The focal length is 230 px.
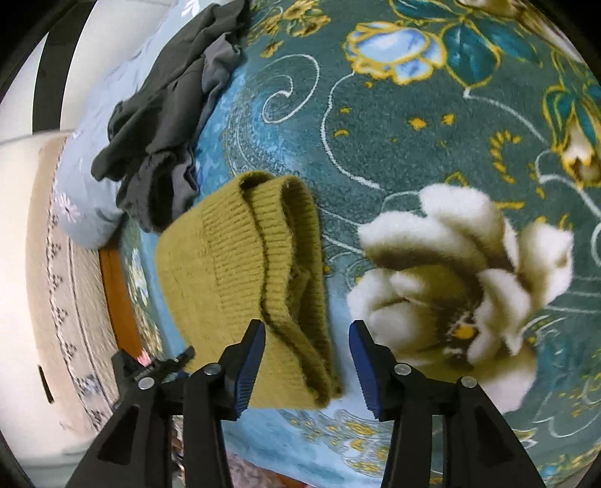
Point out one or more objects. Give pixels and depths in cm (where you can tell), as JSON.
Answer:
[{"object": "bed", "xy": [413, 131], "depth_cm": 11.4}, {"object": "folded sweater", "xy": [240, 270]}]

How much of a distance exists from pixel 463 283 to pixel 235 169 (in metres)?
0.235

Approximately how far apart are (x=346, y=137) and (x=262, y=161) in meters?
0.089

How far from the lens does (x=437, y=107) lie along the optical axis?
0.326 ft

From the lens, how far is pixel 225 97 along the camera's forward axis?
228 millimetres

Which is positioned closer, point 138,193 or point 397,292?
point 397,292

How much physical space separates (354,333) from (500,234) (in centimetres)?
9.9

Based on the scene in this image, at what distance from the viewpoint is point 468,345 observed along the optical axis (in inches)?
4.32

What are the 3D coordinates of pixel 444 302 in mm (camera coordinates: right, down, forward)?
(84, 23, 120)

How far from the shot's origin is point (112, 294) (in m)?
0.824

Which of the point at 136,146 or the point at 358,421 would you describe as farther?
the point at 136,146

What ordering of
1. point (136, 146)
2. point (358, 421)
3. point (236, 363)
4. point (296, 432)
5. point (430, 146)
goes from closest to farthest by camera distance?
point (236, 363) < point (430, 146) < point (358, 421) < point (296, 432) < point (136, 146)

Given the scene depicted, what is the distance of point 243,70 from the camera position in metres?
0.201

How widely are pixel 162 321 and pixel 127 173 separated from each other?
0.400 metres

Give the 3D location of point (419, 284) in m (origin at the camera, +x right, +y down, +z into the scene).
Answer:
(0.070, 0.012, 0.129)

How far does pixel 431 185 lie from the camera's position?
11.5 centimetres

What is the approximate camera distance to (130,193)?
0.941 ft

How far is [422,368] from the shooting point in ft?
0.431
